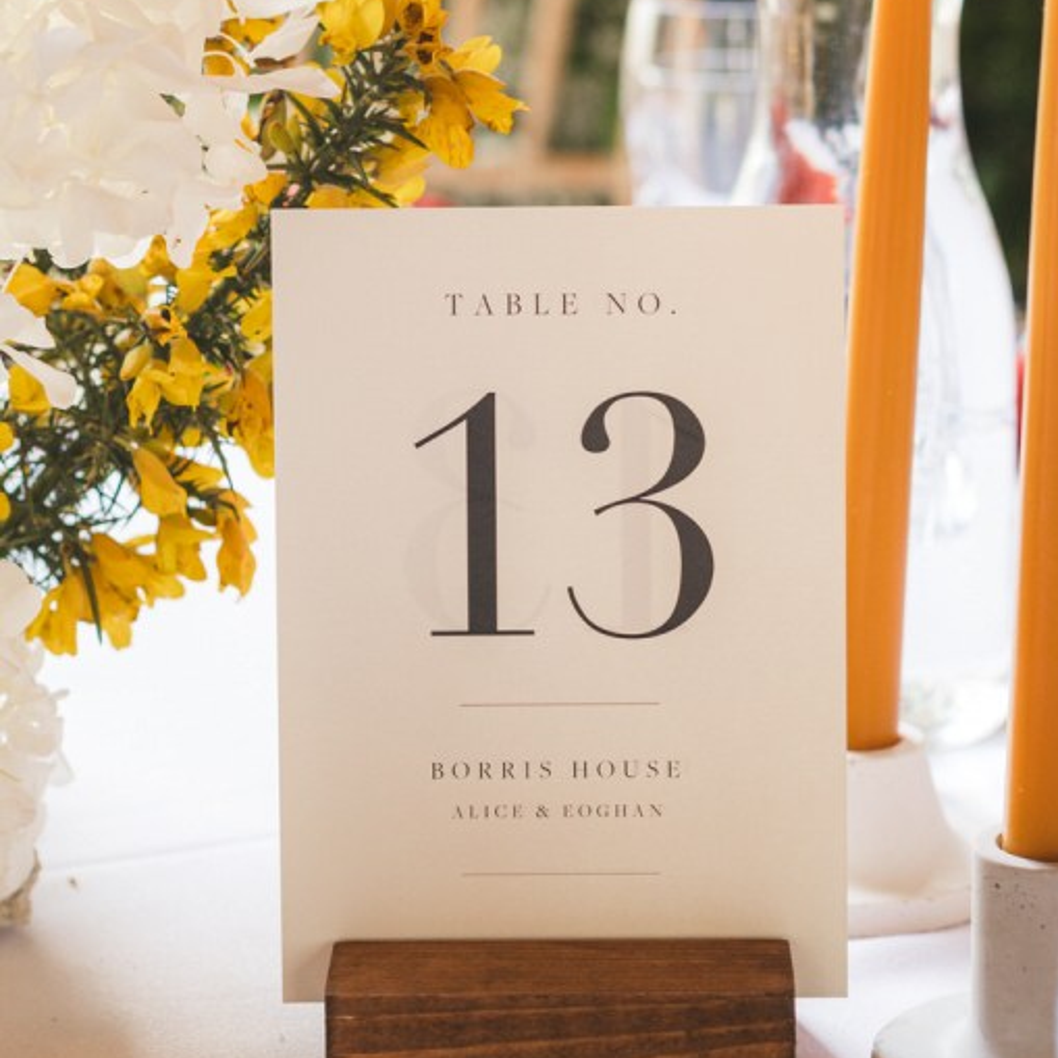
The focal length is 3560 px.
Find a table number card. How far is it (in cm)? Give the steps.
Pixel: (562, 578)
Opposite edges: (556, 206), (568, 936)
Span in pixels = √((568 − 556)² + (936 − 206)²) = 730 px
Real span ≈ 16.2 cm
Depth = focal length × real span ÷ span in pixels = 3560 × 16.2 ÷ 730 = 79.0 cm
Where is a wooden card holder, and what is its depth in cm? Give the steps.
Pixel: (560, 1036)
Opposite edges: (327, 1036), (790, 1032)
Span in pixels = √((790 − 327)² + (1036 − 1032)²) = 463 px
Real span ≈ 10.1 cm
Depth = focal length × real span ÷ span in pixels = 3560 × 10.1 ÷ 463 = 77.7 cm
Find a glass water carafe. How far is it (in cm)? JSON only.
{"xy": [963, 246], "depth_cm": 101.5}
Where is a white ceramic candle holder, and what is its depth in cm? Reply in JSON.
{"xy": [992, 1027], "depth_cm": 77.7}
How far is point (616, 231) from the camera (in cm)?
79.1
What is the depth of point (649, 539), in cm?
79.5
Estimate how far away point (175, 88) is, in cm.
71.9
